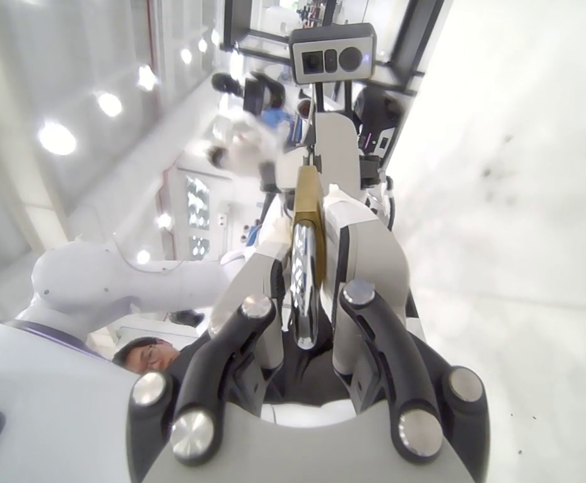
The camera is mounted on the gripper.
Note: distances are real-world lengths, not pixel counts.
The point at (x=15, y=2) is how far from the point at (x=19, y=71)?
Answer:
0.61 metres
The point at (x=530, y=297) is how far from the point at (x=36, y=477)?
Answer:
0.42 metres
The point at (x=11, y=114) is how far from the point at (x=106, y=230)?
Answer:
1.95 metres
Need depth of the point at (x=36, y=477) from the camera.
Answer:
0.26 metres
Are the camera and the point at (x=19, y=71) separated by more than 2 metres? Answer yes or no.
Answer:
yes
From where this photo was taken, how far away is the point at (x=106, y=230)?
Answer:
4.47 metres
